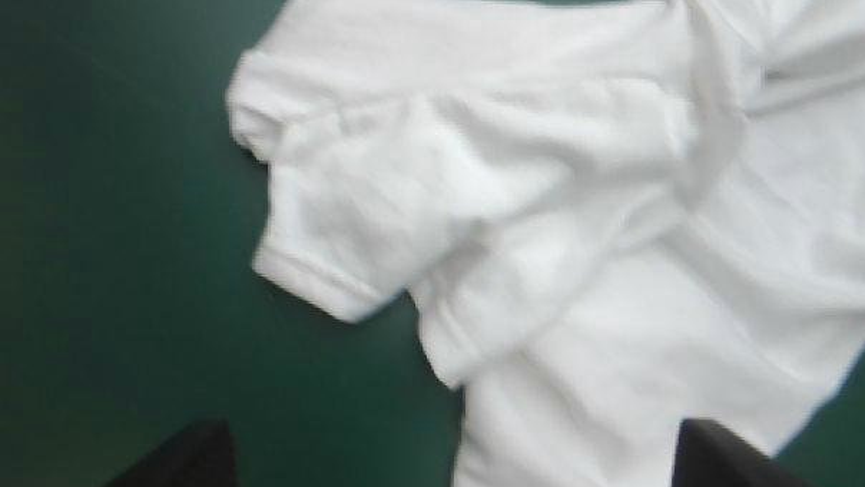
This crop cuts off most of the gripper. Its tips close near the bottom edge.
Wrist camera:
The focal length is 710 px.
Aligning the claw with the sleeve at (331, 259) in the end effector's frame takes 5.1 centimeters left and 2.5 centimeters down.
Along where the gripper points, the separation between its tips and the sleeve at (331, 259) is 18.1 centimeters.
